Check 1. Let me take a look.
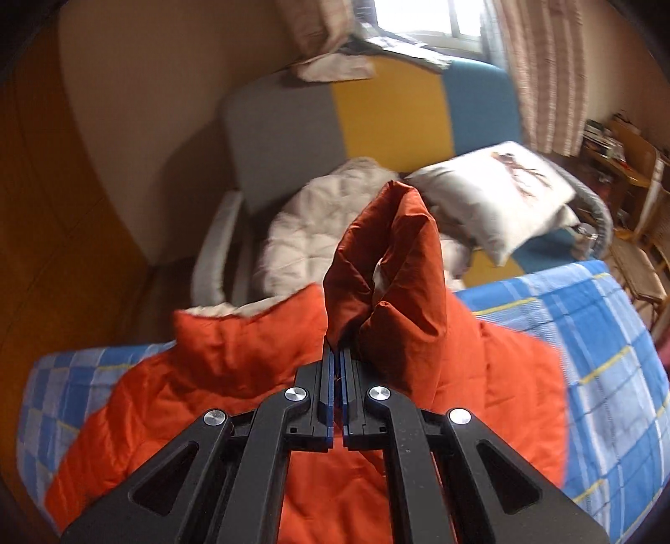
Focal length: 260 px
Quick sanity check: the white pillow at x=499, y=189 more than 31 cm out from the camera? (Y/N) Y
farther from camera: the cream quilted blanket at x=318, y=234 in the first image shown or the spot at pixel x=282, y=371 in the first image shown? The cream quilted blanket at x=318, y=234 in the first image shown
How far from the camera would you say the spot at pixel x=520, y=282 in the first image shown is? 35.0 cm
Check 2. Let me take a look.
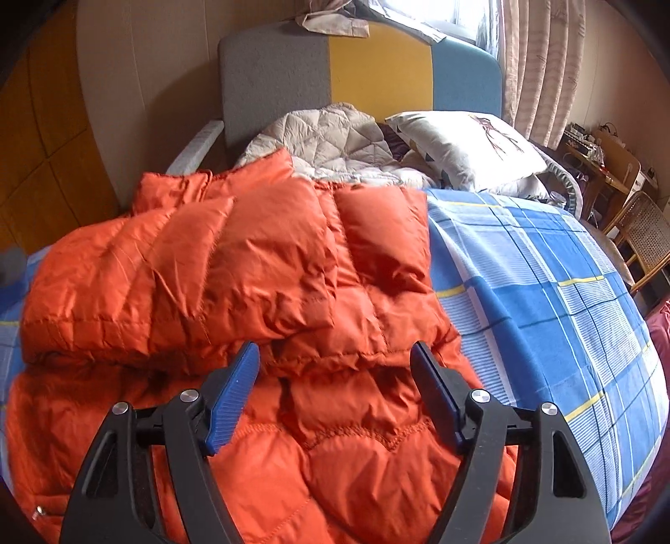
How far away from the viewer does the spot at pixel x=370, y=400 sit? 13.7 cm
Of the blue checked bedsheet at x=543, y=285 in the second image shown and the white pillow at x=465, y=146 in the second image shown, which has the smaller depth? The blue checked bedsheet
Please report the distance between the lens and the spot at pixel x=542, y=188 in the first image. 52.0 cm
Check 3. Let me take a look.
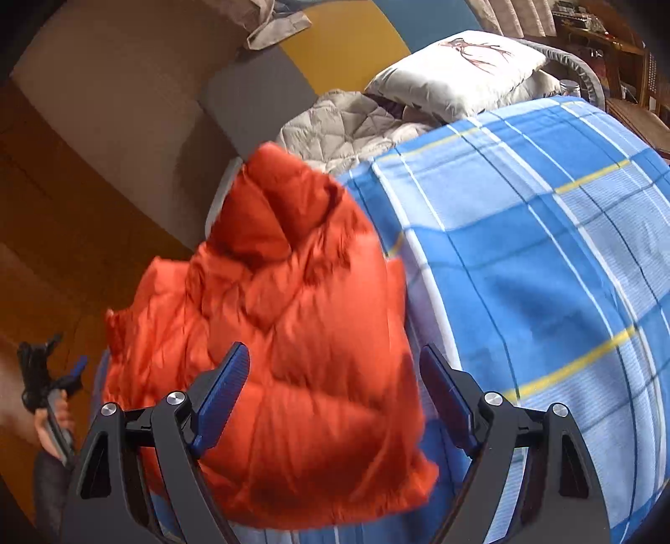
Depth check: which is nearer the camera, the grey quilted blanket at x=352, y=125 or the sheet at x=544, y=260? The sheet
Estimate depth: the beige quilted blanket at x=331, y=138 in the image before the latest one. 62.9 cm
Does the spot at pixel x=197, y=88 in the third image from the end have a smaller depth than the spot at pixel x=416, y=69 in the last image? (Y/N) N
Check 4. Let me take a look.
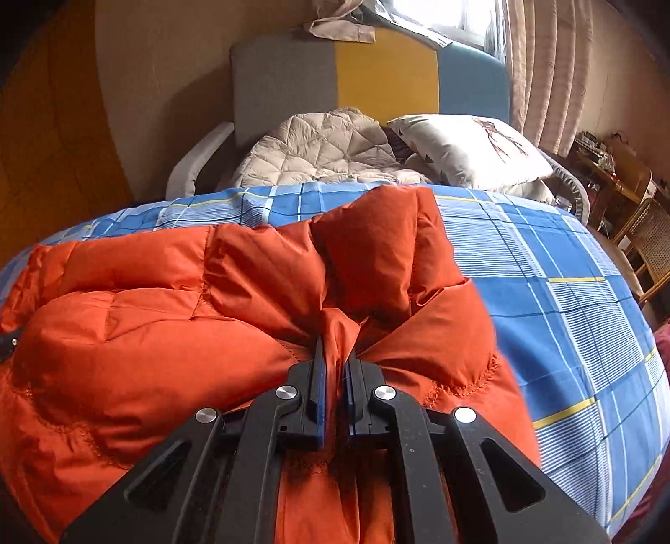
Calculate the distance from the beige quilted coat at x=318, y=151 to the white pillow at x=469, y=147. 40.0 cm
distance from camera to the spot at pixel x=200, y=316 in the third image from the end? 12.9 cm
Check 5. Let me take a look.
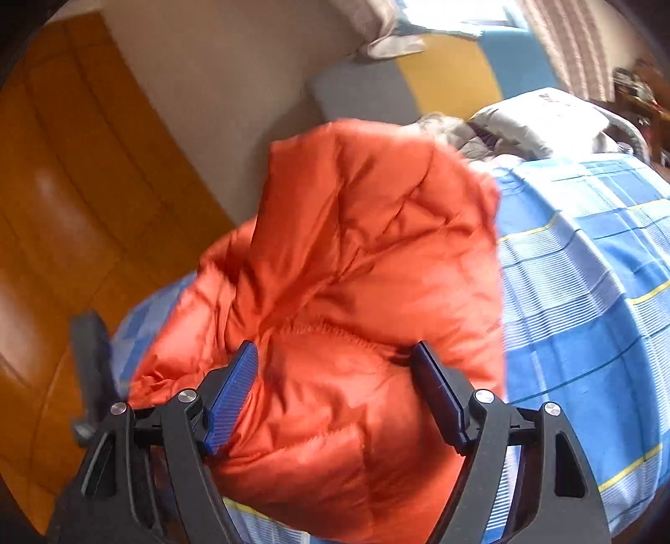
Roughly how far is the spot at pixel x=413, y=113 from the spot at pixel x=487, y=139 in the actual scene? 30.1 cm
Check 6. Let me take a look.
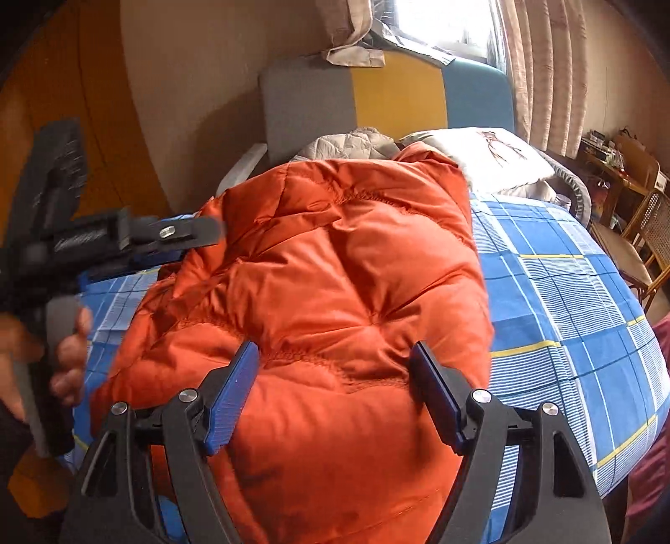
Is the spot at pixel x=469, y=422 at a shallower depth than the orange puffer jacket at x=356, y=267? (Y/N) Y
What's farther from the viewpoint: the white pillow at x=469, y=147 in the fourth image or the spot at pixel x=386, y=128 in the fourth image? The spot at pixel x=386, y=128 in the fourth image
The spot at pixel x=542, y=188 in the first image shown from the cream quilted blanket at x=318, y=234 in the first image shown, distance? 66.3 cm
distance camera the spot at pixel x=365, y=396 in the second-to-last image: 9.0 cm
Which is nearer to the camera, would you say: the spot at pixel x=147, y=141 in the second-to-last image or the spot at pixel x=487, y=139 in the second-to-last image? The spot at pixel x=487, y=139 in the second-to-last image
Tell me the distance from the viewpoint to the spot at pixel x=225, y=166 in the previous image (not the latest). 137.8 cm
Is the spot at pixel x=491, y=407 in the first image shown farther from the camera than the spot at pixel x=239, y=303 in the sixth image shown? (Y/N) Y
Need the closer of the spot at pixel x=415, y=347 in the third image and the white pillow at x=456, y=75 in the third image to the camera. The spot at pixel x=415, y=347 in the third image
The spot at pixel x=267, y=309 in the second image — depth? 13.8 cm
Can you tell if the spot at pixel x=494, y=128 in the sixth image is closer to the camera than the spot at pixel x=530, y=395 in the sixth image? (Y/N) N
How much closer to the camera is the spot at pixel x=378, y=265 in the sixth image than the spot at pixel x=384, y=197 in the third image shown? 12.9 cm
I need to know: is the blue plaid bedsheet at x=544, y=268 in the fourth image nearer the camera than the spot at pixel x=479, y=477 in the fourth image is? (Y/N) N
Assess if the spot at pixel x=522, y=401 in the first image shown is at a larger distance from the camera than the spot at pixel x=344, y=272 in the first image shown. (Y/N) Y
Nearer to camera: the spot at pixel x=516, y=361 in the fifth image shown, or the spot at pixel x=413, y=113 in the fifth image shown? The spot at pixel x=516, y=361 in the fifth image shown
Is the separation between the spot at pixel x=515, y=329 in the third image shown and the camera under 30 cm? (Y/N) Y
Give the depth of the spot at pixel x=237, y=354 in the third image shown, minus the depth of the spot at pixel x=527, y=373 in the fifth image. -7.3 cm
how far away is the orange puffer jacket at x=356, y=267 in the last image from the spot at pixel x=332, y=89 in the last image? 98.3 cm
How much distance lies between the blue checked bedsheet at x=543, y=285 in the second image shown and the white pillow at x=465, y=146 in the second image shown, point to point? 43.9 cm
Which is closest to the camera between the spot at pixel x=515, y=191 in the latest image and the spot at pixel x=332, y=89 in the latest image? The spot at pixel x=515, y=191 in the latest image
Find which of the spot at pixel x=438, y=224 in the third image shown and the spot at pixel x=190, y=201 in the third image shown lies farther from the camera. The spot at pixel x=190, y=201 in the third image shown
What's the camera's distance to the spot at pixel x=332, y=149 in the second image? 63.9 cm
